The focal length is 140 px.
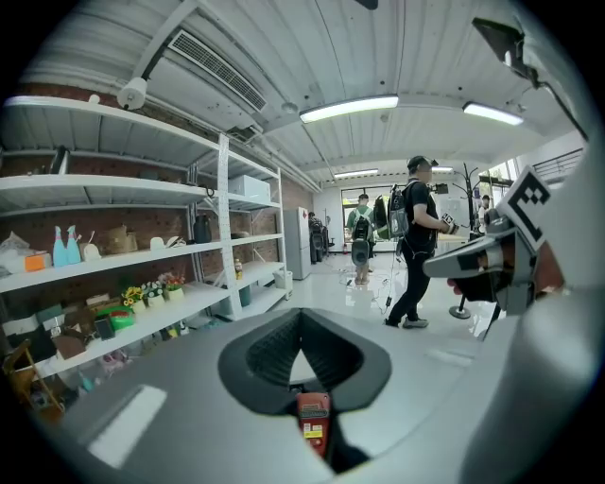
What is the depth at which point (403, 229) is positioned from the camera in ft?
3.341

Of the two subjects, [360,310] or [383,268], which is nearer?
[360,310]

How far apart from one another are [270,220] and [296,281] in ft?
4.478

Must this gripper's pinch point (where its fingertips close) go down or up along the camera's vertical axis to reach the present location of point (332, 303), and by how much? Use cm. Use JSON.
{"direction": "down", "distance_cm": 81.6}

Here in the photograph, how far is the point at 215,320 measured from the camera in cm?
120.4

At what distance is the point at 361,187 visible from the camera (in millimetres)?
4847

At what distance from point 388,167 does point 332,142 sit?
2.343 metres

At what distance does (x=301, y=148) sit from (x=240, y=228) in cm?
228.2

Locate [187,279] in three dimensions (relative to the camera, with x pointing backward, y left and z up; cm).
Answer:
(-129.2, 124.2, -39.7)

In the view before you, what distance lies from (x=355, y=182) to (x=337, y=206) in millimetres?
1116

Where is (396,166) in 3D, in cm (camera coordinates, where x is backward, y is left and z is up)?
(-359.7, -289.3, 233.1)

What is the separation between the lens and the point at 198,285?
47.17 inches

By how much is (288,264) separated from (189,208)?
2.087 meters

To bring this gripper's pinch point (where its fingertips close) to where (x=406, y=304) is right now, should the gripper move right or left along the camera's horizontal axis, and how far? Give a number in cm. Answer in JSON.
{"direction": "right", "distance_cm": 97.0}

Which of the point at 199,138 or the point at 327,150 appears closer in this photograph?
the point at 199,138

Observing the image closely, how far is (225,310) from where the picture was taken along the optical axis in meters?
1.406

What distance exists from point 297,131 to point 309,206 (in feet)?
10.168

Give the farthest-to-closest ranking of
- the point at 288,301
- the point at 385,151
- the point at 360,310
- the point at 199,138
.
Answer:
the point at 385,151 → the point at 288,301 → the point at 360,310 → the point at 199,138

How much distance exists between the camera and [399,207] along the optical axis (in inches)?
40.71

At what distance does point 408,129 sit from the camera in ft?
6.304

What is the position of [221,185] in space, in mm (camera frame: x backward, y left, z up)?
(-1051, 664, 476)

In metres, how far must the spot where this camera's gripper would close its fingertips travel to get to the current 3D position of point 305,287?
2.588

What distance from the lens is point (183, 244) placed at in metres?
0.817

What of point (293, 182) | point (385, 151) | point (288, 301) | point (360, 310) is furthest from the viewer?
point (293, 182)

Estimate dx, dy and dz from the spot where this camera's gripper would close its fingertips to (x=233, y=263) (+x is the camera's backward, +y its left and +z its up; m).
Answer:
(-1.061, 0.607, -0.124)

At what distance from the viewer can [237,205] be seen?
172.4cm

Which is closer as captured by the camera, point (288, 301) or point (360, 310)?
point (360, 310)
